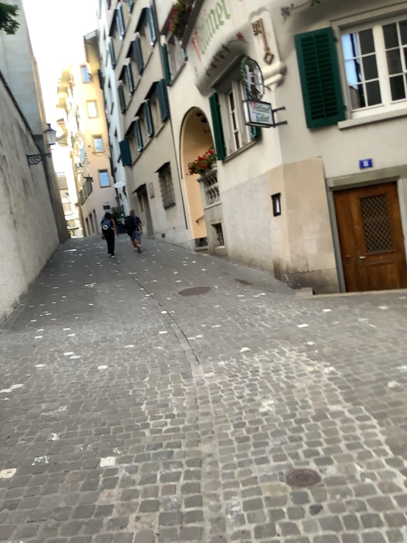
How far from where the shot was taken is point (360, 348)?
4.28 metres

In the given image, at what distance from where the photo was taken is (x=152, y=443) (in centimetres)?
285

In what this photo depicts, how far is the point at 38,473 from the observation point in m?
2.60

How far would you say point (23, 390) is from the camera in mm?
4125

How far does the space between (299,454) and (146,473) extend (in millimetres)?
852

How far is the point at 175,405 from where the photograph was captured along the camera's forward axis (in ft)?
11.3

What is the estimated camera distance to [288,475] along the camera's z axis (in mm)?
2270

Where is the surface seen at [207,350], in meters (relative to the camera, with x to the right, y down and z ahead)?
(0.06, 0.90, 4.81)

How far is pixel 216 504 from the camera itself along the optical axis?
85.7 inches

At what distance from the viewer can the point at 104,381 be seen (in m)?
4.18

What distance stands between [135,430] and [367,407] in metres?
1.54

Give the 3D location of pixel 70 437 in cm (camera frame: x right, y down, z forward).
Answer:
(-90, 116, 304)

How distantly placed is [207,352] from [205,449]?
206 centimetres

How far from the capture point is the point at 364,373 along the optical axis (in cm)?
357

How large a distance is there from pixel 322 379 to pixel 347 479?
4.61 feet

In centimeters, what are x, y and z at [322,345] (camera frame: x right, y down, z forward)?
(119, 80, 448)
